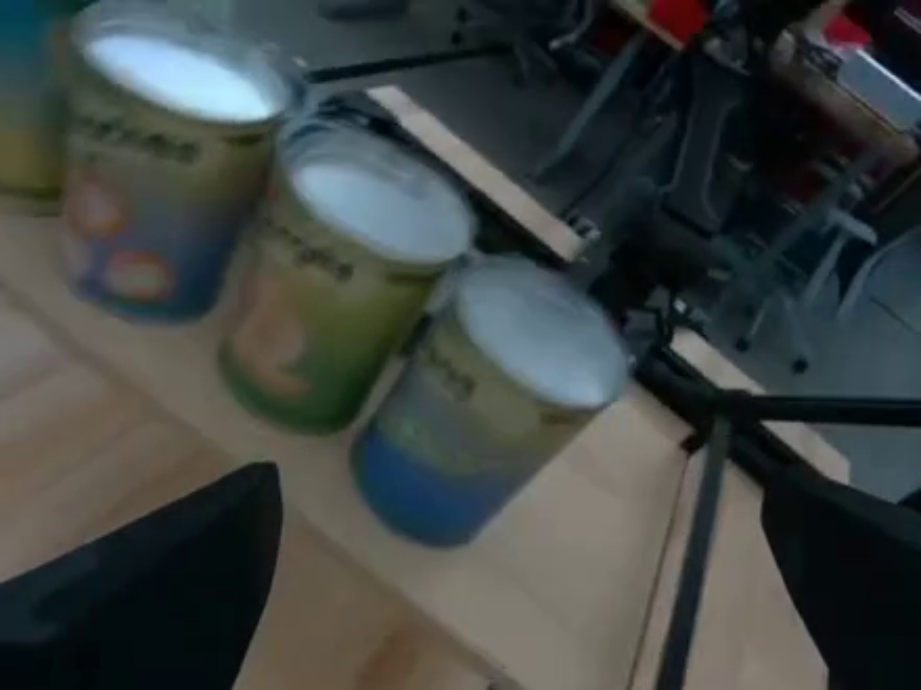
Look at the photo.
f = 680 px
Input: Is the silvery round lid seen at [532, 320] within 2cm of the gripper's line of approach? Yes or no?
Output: Yes
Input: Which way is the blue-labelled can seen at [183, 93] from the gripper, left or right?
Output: Left
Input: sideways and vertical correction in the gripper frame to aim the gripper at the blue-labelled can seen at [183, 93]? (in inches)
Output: Left: 4.1in and up: 2.7in
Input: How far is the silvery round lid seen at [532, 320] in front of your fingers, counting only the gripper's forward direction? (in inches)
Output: About 4.9in
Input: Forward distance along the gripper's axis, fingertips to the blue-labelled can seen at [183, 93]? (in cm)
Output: About 13.6cm
